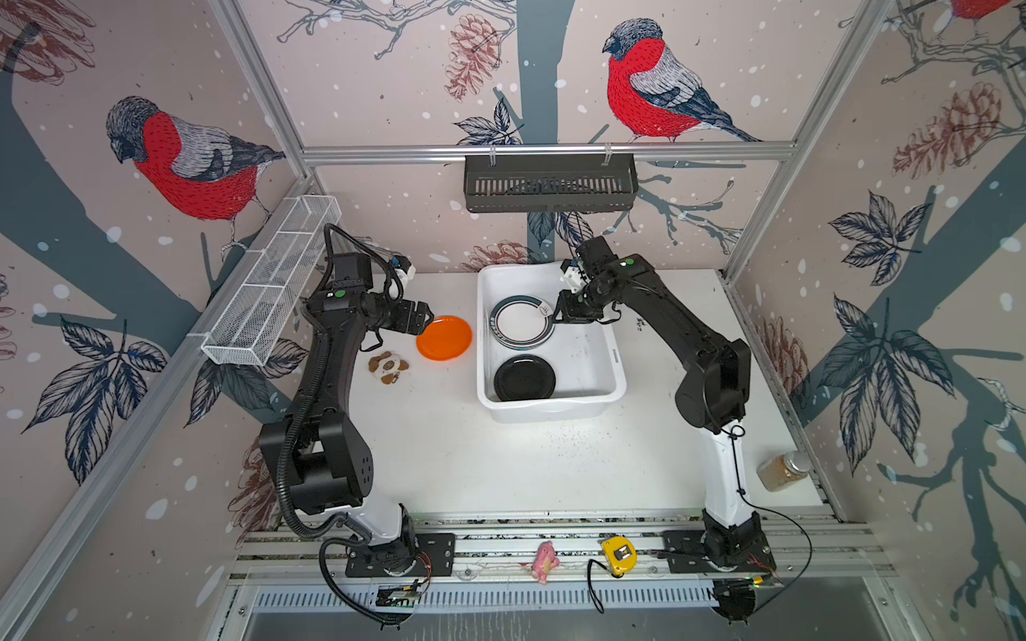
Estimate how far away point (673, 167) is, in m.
1.006
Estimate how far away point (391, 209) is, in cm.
109.0
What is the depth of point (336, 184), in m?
1.034
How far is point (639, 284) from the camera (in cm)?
65.9
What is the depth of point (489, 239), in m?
1.180
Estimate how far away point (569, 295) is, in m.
0.835
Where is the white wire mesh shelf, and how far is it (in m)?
(305, 222), 0.926 m
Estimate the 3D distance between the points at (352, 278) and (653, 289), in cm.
50.4
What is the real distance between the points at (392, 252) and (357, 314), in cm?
68.9
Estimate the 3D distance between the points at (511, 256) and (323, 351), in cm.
78.7
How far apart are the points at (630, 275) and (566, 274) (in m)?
0.222
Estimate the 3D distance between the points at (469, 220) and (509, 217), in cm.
11.6
